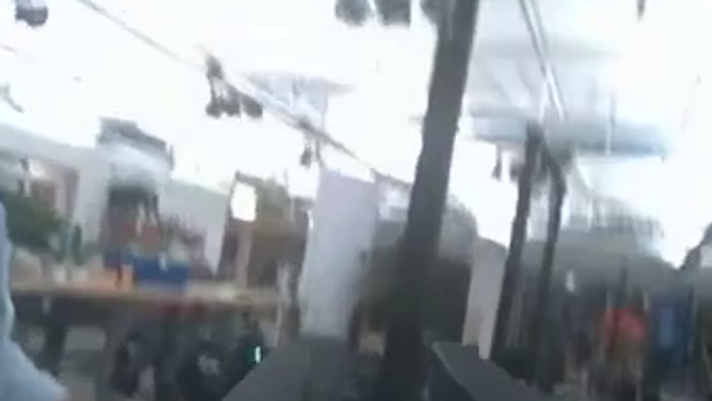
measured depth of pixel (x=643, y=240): 3.92 meters
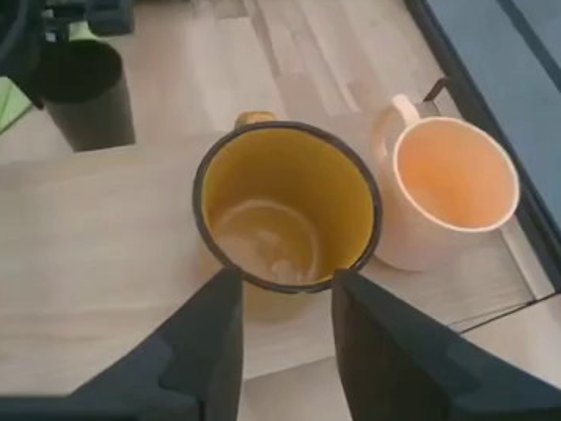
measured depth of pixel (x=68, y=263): 0.35 meters
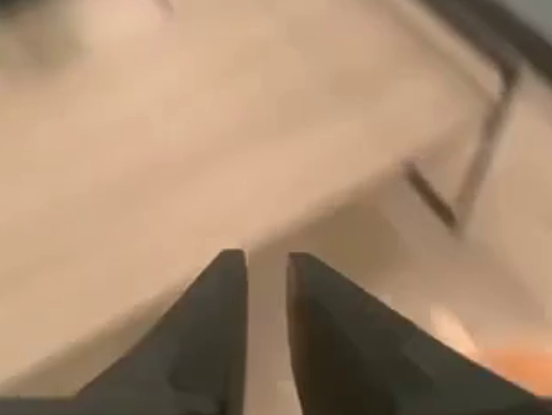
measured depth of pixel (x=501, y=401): 0.06 meters
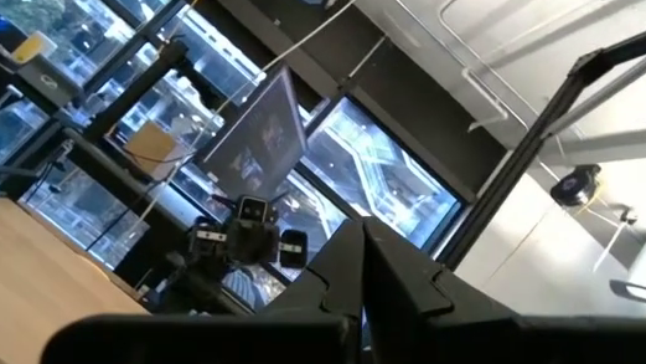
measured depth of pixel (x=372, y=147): 3.30 meters
